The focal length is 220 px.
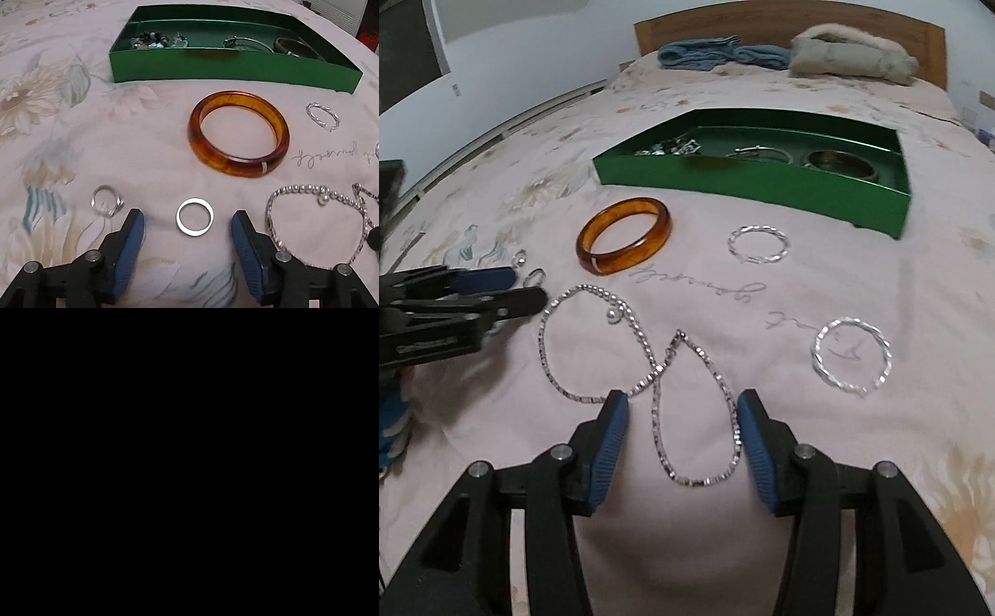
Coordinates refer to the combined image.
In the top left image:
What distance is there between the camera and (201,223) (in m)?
0.115

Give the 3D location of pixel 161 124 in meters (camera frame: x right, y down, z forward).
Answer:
(-0.021, -0.022, 0.162)

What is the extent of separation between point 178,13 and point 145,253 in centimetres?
37.7

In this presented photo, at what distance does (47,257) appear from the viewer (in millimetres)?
91

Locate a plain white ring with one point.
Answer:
(179, 217)

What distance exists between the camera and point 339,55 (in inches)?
9.27

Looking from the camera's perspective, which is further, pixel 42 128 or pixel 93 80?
pixel 93 80

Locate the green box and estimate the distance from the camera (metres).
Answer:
[236,69], 0.198 metres

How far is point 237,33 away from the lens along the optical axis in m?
0.303

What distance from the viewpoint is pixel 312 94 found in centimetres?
20.5

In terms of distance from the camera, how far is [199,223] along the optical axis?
11.5 centimetres

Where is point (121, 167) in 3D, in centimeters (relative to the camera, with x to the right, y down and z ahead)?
(-4.4, 0.8, 13.6)

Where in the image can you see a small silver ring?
(119, 203)

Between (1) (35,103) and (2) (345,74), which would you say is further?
(2) (345,74)

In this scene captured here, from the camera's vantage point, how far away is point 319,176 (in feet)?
0.454

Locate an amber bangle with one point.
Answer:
(283, 132)

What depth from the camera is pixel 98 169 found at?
5.24 inches

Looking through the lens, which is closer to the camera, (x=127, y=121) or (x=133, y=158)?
(x=133, y=158)

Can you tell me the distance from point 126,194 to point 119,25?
0.315m

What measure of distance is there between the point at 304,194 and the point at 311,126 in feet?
0.240

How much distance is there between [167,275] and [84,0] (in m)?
0.808
